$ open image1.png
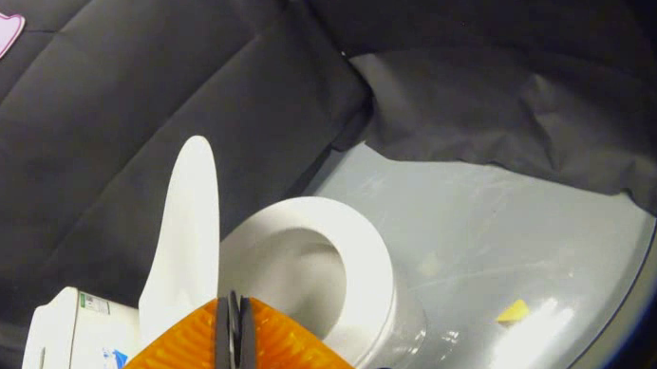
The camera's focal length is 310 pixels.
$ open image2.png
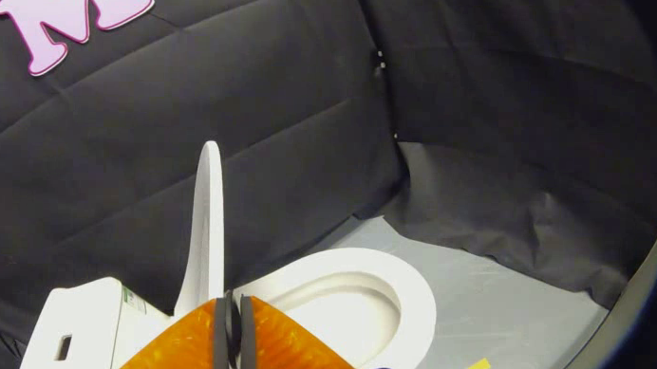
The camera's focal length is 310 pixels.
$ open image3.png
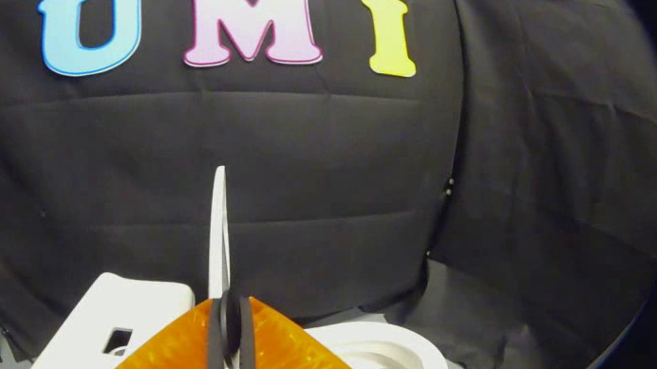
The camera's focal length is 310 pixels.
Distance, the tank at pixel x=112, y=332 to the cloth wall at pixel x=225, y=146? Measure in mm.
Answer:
distance from the tank at pixel x=112, y=332 to the cloth wall at pixel x=225, y=146 is roughly 611 mm
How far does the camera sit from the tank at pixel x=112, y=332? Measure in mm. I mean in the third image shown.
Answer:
Seen from the camera, the tank at pixel x=112, y=332 lies at a depth of 337 mm.
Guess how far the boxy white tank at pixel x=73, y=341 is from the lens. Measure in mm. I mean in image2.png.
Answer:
Relative to the camera, the boxy white tank at pixel x=73, y=341 sits at a depth of 309 mm.
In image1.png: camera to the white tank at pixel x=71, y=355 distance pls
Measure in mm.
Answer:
The distance between the lens and the white tank at pixel x=71, y=355 is 295 mm.
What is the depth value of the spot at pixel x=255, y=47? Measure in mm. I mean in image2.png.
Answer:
The spot at pixel x=255, y=47 appears at a camera distance of 752 mm.
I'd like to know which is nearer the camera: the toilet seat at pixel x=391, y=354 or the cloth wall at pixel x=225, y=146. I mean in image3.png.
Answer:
Of the toilet seat at pixel x=391, y=354 and the cloth wall at pixel x=225, y=146, nearest the camera position is the toilet seat.
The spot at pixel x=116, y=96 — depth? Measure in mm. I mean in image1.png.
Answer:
The camera depth at the spot at pixel x=116, y=96 is 616 mm.
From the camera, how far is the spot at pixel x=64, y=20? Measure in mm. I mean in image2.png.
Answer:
Looking through the camera, the spot at pixel x=64, y=20 is about 428 mm away.
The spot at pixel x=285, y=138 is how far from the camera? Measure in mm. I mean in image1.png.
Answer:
Relative to the camera, the spot at pixel x=285, y=138 sits at a depth of 1053 mm.
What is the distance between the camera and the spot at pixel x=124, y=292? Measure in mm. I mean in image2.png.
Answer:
Seen from the camera, the spot at pixel x=124, y=292 lies at a depth of 470 mm.
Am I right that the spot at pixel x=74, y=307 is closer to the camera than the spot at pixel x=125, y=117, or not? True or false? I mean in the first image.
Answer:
true
